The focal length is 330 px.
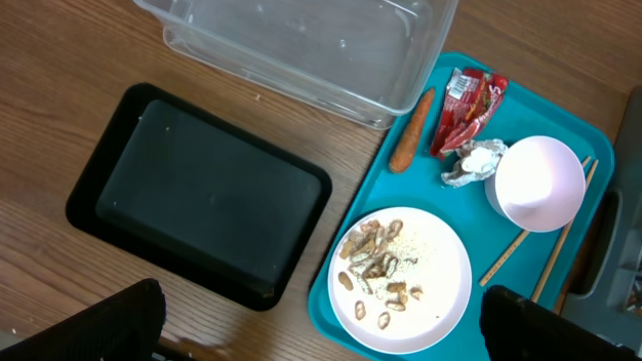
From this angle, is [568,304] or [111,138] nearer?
[111,138]

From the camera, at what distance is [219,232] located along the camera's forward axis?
42.4cm

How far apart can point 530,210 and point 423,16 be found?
295 millimetres

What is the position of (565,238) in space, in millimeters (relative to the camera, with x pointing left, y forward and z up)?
(-339, 455, -80)

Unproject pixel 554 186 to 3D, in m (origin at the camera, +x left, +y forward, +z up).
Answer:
(-0.307, 0.432, -0.007)

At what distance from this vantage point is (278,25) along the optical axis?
0.436 meters

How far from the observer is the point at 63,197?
1.354ft

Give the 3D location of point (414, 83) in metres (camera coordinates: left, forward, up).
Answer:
(-0.103, 0.364, 0.106)

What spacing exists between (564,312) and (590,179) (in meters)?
0.188

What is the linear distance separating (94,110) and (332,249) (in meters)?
0.349

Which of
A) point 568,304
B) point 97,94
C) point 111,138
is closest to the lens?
point 111,138

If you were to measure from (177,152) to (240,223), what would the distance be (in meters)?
0.119

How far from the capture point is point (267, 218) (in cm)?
42.9

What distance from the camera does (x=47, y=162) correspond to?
41.3cm

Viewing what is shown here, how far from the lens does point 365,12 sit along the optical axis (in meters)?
0.445

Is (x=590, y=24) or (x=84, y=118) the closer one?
(x=84, y=118)

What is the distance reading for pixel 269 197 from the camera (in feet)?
1.410

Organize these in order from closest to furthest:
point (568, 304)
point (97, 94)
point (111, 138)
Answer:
point (111, 138)
point (97, 94)
point (568, 304)

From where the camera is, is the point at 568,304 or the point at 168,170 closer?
the point at 168,170

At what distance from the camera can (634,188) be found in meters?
0.425

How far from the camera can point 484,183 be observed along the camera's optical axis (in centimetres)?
44.8

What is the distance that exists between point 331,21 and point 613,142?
0.438 m

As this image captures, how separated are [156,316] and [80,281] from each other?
416mm
